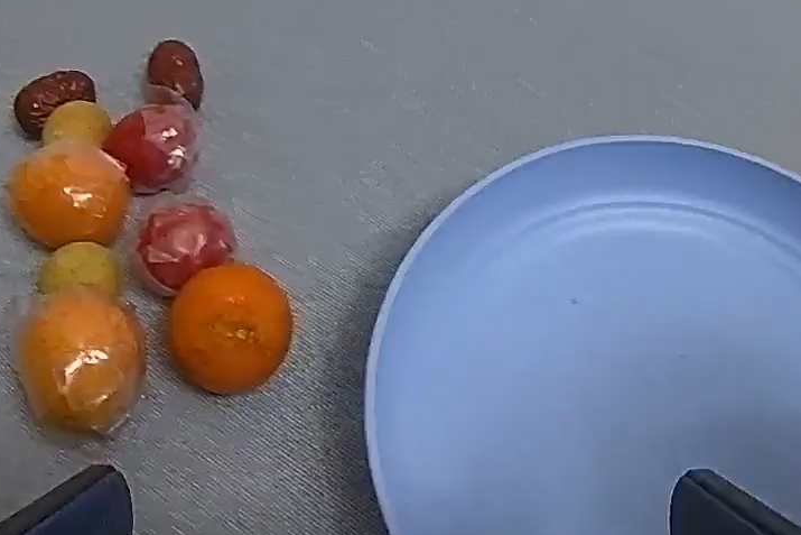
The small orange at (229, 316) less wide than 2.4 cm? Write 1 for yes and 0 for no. 0
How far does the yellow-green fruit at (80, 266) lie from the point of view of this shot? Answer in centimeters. 24.1
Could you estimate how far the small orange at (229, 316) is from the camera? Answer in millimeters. 228
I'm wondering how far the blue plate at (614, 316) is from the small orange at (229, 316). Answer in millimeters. 121
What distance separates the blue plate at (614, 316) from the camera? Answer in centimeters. 26.3
